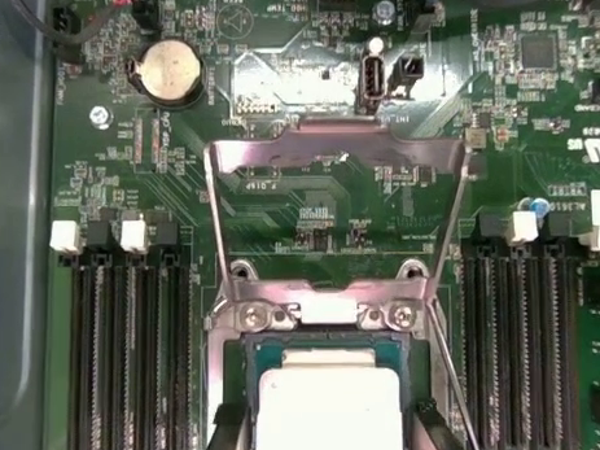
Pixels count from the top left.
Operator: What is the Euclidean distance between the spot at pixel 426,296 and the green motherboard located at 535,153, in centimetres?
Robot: Approximately 6.0 cm.
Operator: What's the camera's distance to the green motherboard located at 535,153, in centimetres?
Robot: It's roughly 16.9 cm from the lens.
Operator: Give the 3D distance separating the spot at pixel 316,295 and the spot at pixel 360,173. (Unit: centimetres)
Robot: Around 4.2 cm, point to point.
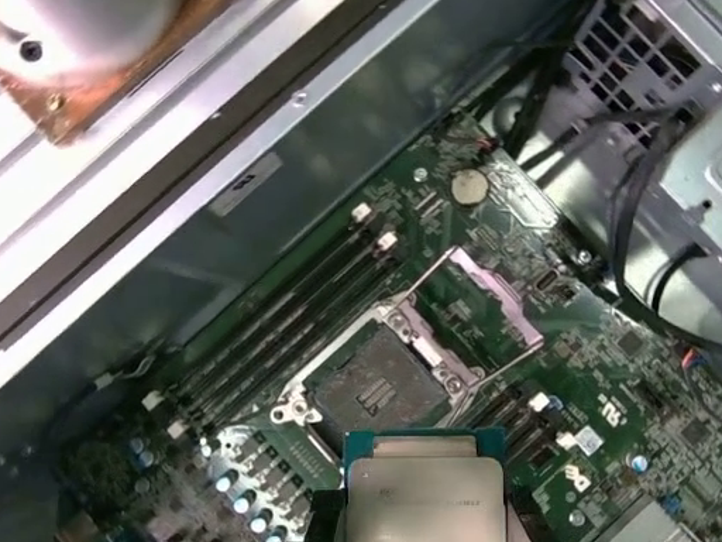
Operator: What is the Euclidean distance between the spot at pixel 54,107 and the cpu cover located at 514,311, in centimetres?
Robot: Approximately 29.3 cm.
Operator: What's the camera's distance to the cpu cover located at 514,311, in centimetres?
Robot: It's roughly 30.1 cm from the lens.
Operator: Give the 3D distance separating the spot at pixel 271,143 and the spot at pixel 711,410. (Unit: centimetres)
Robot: Around 27.1 cm, point to point.
